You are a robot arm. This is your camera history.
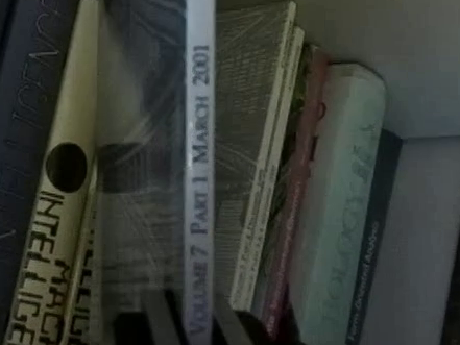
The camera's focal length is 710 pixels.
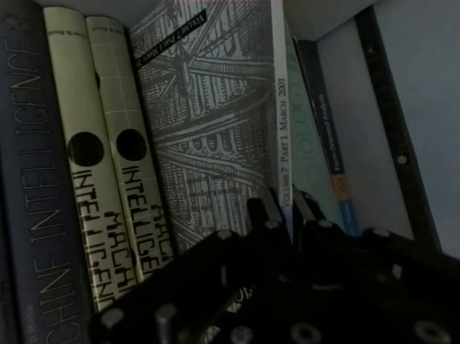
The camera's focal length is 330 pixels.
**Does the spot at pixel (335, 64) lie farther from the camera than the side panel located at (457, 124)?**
yes

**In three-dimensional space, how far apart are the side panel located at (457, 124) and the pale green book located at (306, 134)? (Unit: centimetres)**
around 11.1 cm

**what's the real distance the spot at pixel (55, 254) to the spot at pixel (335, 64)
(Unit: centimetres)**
around 28.6 cm

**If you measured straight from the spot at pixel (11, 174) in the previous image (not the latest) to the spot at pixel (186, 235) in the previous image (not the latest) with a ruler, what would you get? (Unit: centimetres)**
around 17.6 cm

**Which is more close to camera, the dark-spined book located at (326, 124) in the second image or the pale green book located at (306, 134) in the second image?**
the pale green book

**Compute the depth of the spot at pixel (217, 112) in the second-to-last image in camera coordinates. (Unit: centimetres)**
around 35.8 cm

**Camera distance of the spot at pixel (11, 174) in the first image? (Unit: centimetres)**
around 29.9 cm

